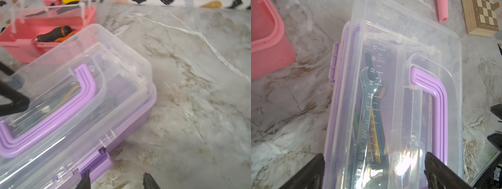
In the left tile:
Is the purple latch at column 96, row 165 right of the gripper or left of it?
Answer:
left
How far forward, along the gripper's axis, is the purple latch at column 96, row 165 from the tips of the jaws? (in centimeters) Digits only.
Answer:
4.6
